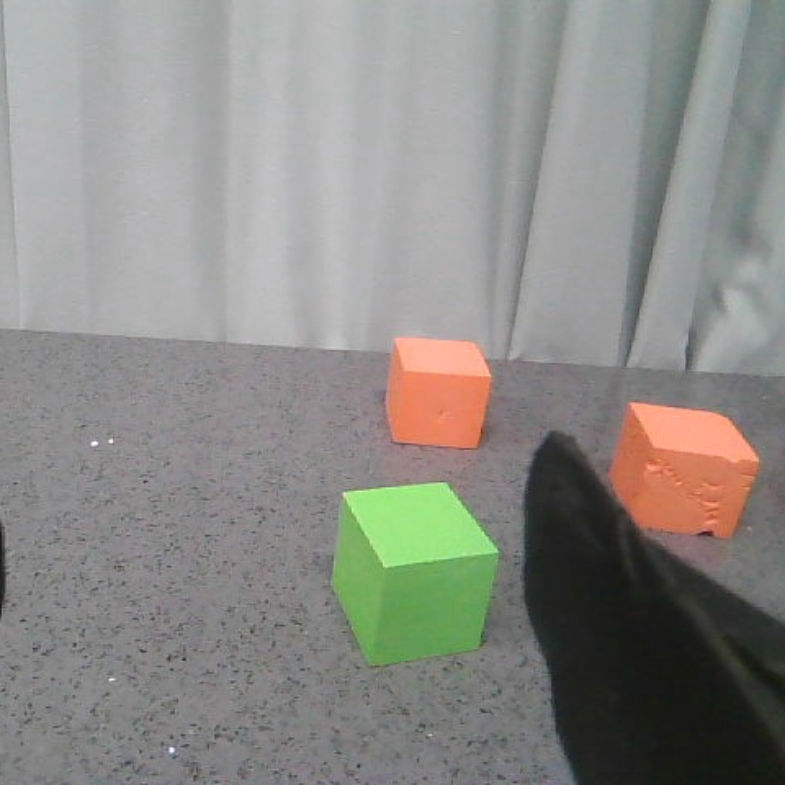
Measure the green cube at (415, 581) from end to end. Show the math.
Real size ≈ 8.4 cm
Edges: (407, 486), (423, 657)
Apparent size = sqrt((423 - 407)^2 + (657 - 486)^2) = 172 px
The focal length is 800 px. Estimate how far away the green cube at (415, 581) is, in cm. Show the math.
Depth = focal length * real size / apparent size = 800 * 8.4 / 172 = 39.1 cm
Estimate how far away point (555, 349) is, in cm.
72.8
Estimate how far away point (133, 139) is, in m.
0.657
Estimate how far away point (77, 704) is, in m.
0.365
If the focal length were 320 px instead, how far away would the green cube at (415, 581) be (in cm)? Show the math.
Depth = focal length * real size / apparent size = 320 * 8.4 / 172 = 15.6 cm
